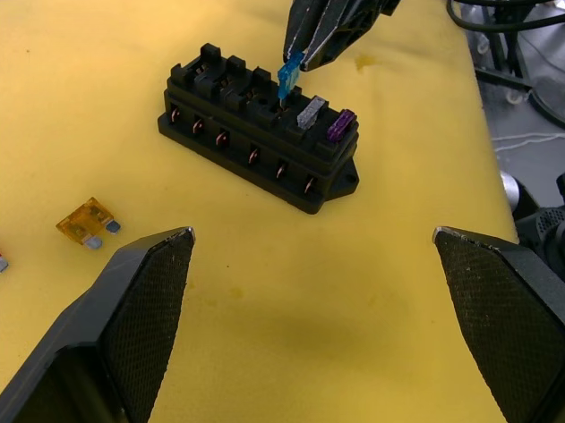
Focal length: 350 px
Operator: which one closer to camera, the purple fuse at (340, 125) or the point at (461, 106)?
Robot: The purple fuse at (340, 125).
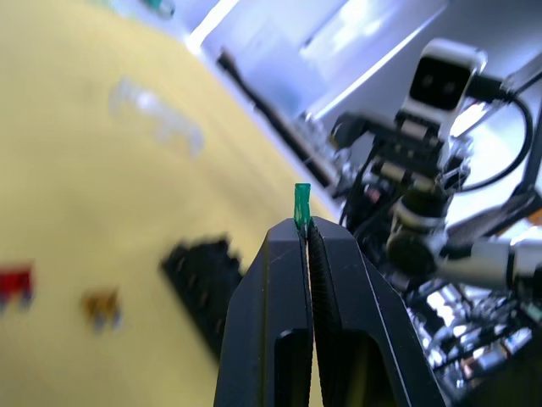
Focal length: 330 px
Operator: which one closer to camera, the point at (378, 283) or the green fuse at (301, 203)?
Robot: The point at (378, 283).
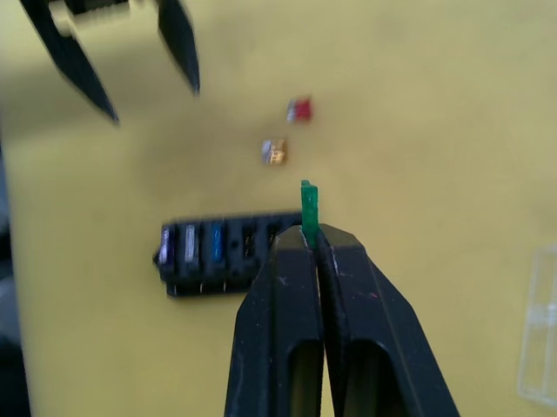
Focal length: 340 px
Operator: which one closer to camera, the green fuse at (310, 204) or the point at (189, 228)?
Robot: The green fuse at (310, 204).
